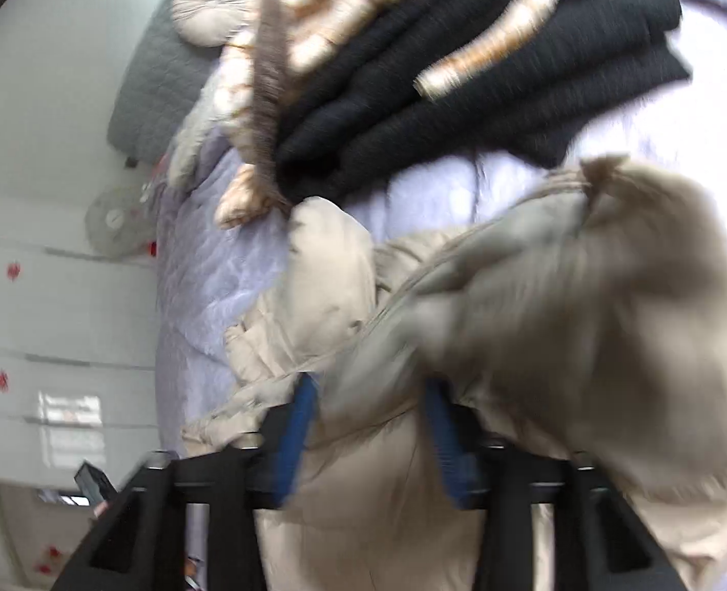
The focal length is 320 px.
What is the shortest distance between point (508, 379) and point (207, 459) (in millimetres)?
104

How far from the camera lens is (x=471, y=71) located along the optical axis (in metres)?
0.14

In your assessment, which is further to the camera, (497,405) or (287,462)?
(497,405)

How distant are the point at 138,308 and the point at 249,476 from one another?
1607mm

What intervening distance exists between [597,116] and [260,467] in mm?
226

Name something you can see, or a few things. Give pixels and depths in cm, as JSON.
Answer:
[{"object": "fan", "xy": [116, 224], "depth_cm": 117.2}]

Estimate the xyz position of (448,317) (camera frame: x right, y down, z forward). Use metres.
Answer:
(0.032, 0.008, 0.116)

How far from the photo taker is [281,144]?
0.792ft

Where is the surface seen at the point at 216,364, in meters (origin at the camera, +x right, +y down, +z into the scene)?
(-0.212, 0.099, 0.409)

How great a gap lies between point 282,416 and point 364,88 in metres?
0.21

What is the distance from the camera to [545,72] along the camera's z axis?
0.383ft

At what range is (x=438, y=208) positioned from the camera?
0.20 meters

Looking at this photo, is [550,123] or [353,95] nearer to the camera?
[550,123]

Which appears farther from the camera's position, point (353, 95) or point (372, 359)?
point (353, 95)

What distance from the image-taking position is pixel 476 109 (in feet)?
0.50

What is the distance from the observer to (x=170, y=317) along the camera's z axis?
74.4 cm

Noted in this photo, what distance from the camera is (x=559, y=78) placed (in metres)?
0.12

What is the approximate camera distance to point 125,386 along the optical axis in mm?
1123
